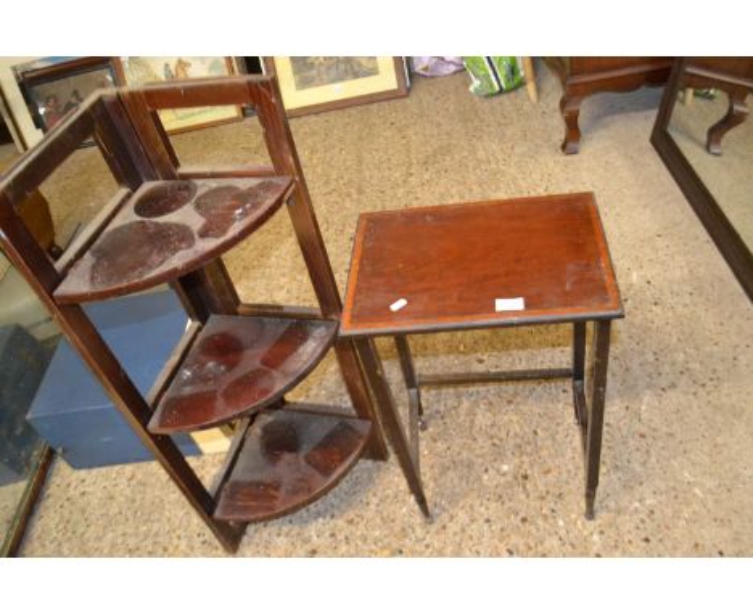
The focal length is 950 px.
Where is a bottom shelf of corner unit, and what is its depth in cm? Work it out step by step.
Location: (288, 463)
Opposite edges: (214, 511), (366, 420)
Size in the image = sqrt((366 - 214)^2 + (511 - 420)^2) = 177 px
True size: about 32.8 cm
Depth = focal length * true size / size in the image = 950 * 32.8 / 177 = 176.0 cm
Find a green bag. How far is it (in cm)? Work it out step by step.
Location: (493, 74)
Opposite edges: (469, 73), (522, 76)
Size in the image = sqrt((522 - 469)^2 + (76 - 73)^2) = 53 px
True size: about 16.7 cm
Depth = focal length * true size / size in the image = 950 * 16.7 / 53 = 299.3 cm
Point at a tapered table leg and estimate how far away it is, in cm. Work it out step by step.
Location: (596, 412)
Opposite edges: (588, 518), (604, 320)
Size in the image = sqrt((604 - 588)^2 + (518 - 320)^2) = 199 px
True size: about 31.0 cm
Depth = focal length * true size / size in the image = 950 * 31.0 / 199 = 148.0 cm
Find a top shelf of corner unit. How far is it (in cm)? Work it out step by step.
Location: (171, 233)
Opposite edges: (53, 293), (288, 177)
Size in the image = sqrt((288 - 53)^2 + (293 - 177)^2) = 262 px
True size: about 38.8 cm
Depth = focal length * true size / size in the image = 950 * 38.8 / 262 = 140.7 cm
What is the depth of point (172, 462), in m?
1.60
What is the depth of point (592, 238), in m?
1.49
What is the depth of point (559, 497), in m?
1.74
